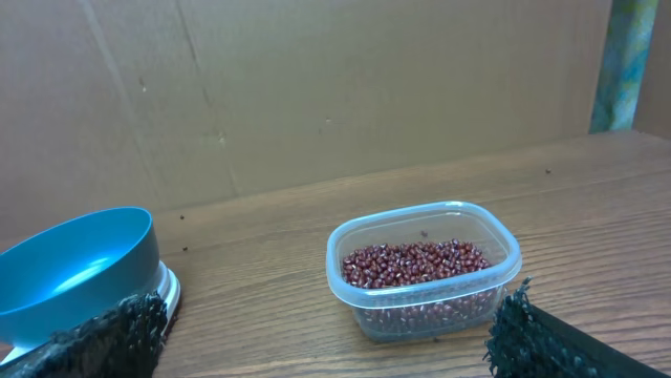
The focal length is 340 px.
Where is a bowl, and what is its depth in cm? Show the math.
Pixel: (448, 305)
Endpoints: (331, 289), (520, 252)
Size in pixels = √((520 - 331)² + (289 - 252)²) = 193 px
True size ≈ 14.7 cm
Distance from the camera = focal length · true size / size in pixels = 340 · 14.7 / 193 = 25.9 cm
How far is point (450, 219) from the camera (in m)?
0.342
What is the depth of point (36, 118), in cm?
56.4
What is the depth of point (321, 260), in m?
0.414
